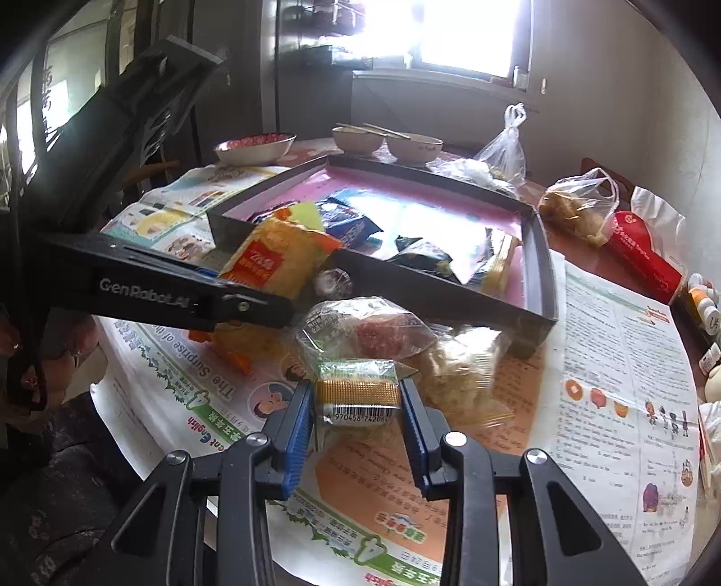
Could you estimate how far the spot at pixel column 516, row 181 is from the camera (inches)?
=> 16.1 in
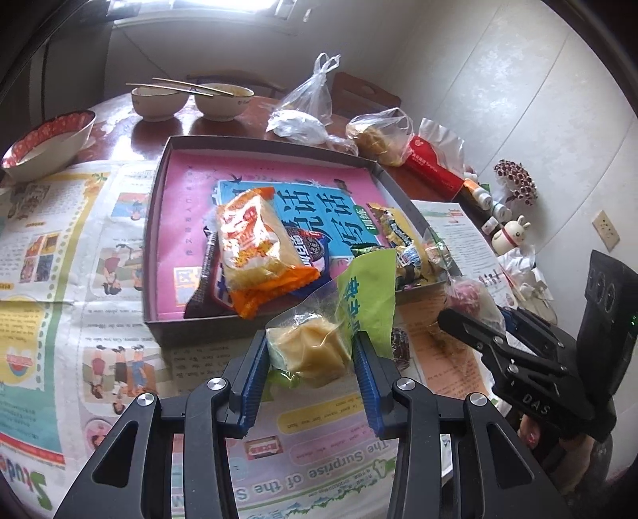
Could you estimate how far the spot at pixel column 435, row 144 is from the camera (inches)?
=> 19.1 in
